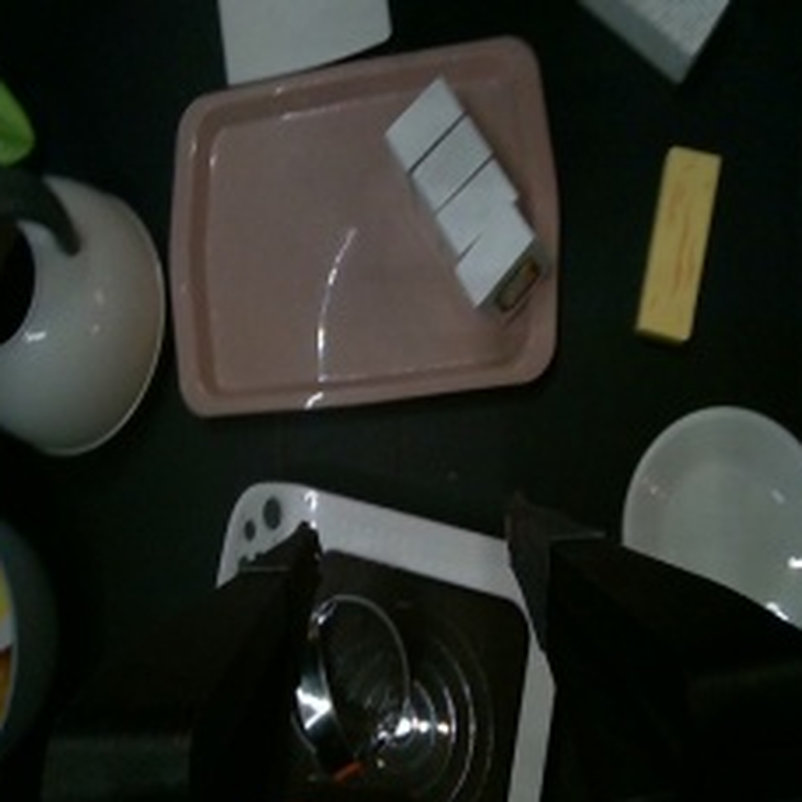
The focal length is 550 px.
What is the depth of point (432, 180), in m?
0.230
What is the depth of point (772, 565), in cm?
23.2
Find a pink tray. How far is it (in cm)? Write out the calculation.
Location: (306, 267)
Edge pixels: (171, 253), (553, 206)
Size in the image = sqrt((553 - 171)^2 + (253 - 206)^2) = 385 px
Real size ≈ 18.8 cm
Distance = focal length * real size / size in the image = 550 * 18.8 / 385 = 26.9 cm
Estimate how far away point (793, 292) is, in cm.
23.6
